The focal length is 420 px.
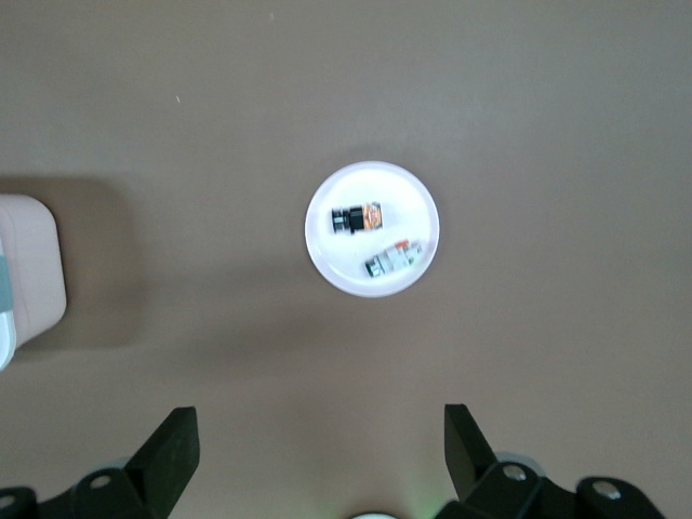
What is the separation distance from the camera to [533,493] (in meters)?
0.096

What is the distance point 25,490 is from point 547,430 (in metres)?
0.695

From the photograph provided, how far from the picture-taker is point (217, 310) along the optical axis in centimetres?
61.8

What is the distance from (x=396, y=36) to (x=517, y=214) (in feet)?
0.957

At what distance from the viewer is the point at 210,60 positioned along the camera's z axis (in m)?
0.558

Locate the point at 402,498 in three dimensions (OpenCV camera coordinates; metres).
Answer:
(0.087, 0.382, 0.667)

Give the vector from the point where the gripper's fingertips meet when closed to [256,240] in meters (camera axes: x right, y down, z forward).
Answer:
(-0.120, -0.089, 0.435)

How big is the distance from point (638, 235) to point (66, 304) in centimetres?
83.9

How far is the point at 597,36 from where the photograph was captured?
542 millimetres

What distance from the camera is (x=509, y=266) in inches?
23.53

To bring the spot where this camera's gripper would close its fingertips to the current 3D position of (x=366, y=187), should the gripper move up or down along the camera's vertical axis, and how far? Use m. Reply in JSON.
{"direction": "up", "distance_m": 0.161}

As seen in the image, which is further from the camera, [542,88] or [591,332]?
[591,332]

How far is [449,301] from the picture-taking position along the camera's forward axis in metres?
0.608

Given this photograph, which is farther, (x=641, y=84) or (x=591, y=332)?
(x=591, y=332)

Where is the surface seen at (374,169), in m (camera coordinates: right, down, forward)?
(0.036, -0.125, 0.571)

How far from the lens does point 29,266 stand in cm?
52.3

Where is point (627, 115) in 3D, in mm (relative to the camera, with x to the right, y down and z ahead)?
(376, -197, 558)

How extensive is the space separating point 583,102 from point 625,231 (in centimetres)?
19.0

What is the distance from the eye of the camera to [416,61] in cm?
55.3

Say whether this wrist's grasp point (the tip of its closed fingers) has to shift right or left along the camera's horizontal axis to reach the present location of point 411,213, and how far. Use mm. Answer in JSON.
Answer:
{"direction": "right", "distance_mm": 99}

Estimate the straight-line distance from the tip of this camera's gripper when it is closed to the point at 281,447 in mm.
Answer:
552

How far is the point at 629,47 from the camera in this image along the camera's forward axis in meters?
0.544

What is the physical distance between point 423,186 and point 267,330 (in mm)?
306

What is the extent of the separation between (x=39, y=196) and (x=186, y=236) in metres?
0.218
